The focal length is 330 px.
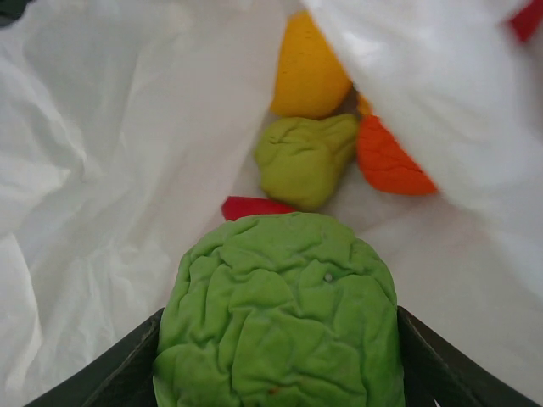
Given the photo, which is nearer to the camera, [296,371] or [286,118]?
[296,371]

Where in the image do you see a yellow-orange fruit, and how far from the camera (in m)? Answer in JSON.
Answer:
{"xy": [310, 72], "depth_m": 0.224}

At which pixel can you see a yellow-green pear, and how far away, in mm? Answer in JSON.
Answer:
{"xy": [306, 157], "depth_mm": 218}

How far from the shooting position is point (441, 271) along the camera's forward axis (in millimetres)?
206

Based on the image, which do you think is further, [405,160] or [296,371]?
[405,160]

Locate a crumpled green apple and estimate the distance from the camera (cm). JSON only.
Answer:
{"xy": [280, 315], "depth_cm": 7.5}

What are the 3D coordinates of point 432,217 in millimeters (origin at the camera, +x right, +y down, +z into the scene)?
(104, 9, 218)

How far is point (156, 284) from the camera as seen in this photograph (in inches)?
12.60

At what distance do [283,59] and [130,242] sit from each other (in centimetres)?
25.2

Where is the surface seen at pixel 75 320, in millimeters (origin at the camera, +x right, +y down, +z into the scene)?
(-220, 129, 363)

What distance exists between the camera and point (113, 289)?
0.348 metres

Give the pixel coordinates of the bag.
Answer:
(103, 127)

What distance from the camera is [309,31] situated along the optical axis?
0.217m

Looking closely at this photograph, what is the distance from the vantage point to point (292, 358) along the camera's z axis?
71 millimetres

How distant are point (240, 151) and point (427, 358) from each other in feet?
0.892

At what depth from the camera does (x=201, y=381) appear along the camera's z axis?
6.9 cm

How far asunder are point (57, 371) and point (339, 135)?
1.235 feet

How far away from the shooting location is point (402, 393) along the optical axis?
0.079m

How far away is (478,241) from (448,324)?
54 millimetres

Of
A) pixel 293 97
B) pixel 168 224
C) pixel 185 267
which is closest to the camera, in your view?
pixel 185 267

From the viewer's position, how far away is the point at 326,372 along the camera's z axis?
0.069 meters
